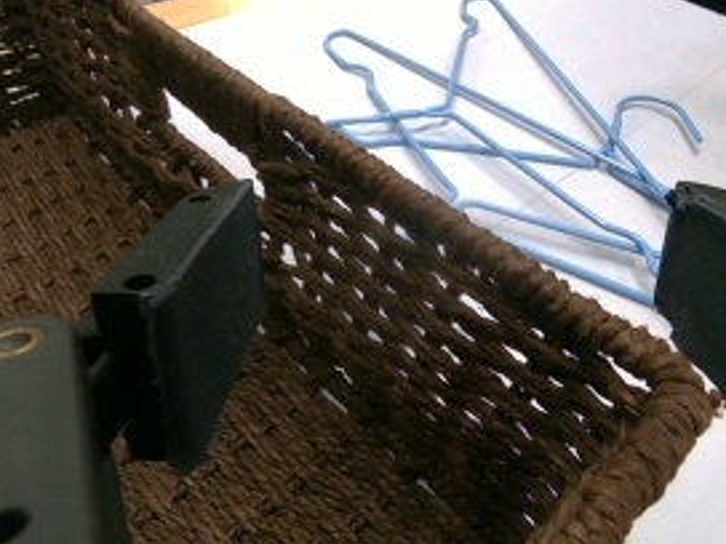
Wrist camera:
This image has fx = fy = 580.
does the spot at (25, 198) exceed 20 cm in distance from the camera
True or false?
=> true
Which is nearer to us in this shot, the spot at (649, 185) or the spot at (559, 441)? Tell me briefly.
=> The spot at (559, 441) is nearer.
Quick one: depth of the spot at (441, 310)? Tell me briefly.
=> That's 16.0 cm.
